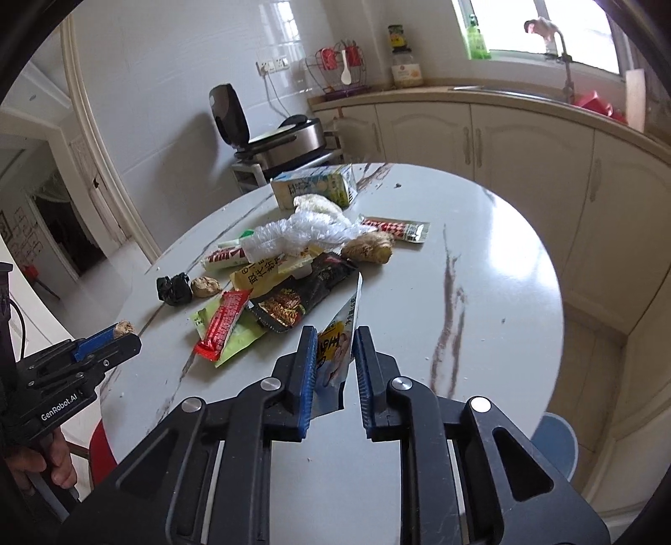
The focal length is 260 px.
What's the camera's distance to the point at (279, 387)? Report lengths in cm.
7.7 centimetres, roughly.

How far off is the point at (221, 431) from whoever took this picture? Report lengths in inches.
2.4 inches.

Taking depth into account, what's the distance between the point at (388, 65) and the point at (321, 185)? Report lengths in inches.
I'd say 51.8 inches.

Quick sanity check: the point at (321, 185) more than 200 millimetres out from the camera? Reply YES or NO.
YES

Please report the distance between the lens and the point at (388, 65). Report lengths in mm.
Roughly 1089 millimetres.

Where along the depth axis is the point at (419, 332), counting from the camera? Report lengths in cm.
Approximately 17.0 centimetres.

